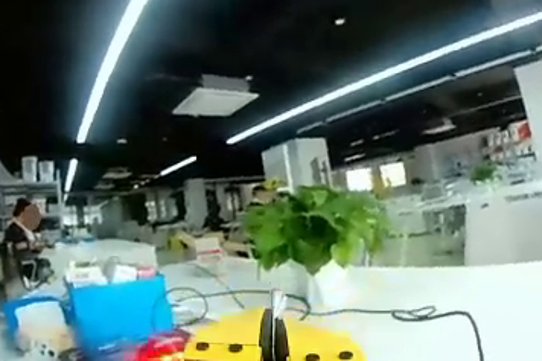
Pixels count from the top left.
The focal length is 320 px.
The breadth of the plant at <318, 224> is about 18.4 centimetres.
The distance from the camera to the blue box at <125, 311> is 54.9 centimetres.
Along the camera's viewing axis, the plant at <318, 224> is 72.1 centimetres out.
